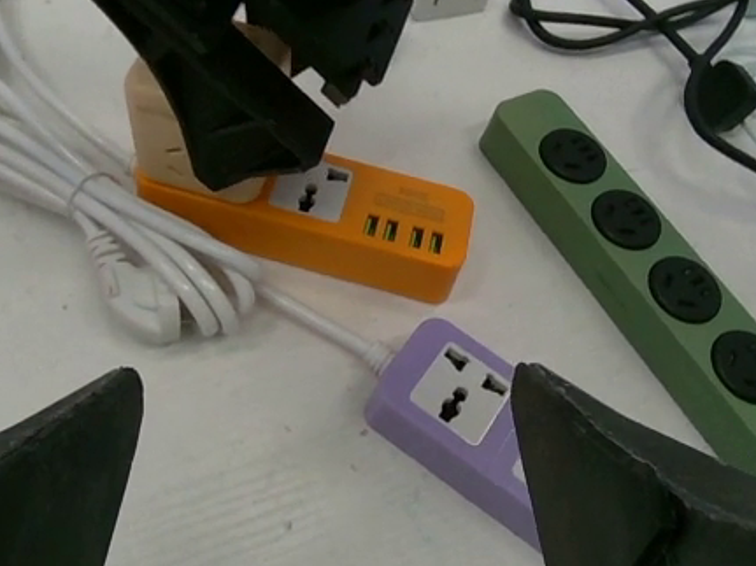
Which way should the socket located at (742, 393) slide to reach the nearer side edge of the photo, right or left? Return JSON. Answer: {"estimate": "right"}
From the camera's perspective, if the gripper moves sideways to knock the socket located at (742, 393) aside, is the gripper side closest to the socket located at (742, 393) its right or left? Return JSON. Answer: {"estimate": "right"}
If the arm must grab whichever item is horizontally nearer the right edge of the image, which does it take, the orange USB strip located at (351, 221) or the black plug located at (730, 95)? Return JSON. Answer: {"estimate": "the black plug"}
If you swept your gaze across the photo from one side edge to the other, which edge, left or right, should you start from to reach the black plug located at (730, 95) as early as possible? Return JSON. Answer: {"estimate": "right"}
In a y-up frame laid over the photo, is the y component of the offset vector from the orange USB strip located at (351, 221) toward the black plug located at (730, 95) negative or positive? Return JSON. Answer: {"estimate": "positive"}
